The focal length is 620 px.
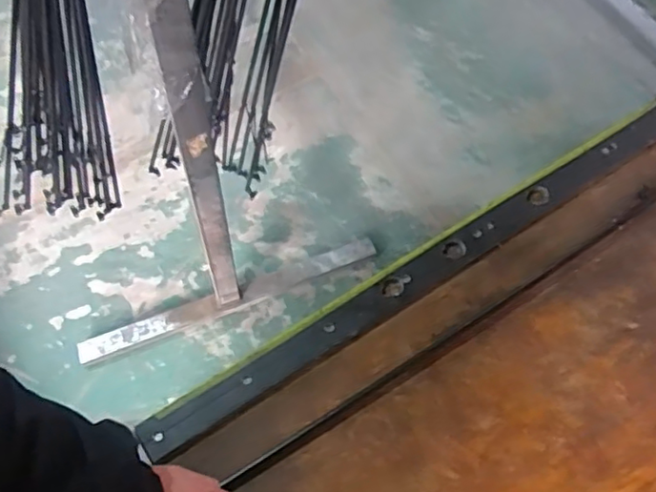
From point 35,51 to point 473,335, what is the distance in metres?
0.901

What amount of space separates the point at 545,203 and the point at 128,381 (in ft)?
3.466

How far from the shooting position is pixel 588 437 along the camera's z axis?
0.733 m

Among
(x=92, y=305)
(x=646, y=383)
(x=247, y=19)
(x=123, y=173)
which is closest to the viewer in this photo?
(x=646, y=383)

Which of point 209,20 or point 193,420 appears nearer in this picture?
point 193,420

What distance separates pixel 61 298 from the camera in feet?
5.045

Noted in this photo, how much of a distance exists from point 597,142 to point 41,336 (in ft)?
4.208

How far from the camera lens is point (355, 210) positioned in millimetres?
1714

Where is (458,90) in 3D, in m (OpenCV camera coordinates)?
(0.393, -0.472, 1.936)

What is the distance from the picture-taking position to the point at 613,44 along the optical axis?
2.018 metres

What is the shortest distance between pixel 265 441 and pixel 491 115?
1.479 meters

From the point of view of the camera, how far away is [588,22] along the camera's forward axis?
6.682ft

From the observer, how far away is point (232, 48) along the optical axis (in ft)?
3.985

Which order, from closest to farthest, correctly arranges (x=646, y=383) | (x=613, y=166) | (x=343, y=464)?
1. (x=343, y=464)
2. (x=646, y=383)
3. (x=613, y=166)

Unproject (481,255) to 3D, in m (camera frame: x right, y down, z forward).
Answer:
(0.200, 0.013, 0.826)

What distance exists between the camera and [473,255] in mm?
825

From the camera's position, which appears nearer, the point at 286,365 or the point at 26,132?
the point at 286,365

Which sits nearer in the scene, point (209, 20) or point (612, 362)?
point (612, 362)

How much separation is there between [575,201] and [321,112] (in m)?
1.096

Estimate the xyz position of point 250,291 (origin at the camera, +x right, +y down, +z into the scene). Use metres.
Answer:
(-0.200, 0.116, 1.575)

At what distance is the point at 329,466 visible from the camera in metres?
0.692

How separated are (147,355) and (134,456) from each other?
950 mm

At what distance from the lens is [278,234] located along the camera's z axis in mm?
1641
